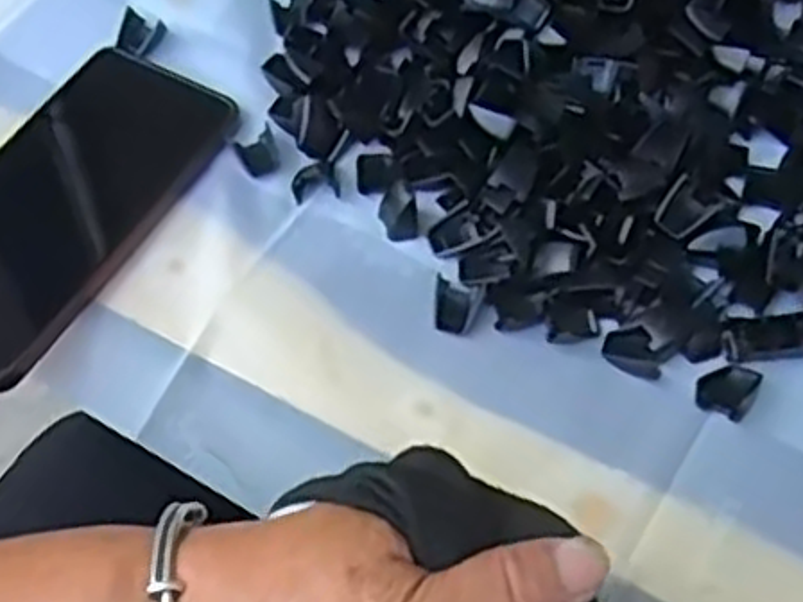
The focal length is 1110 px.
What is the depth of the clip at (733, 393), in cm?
41.2
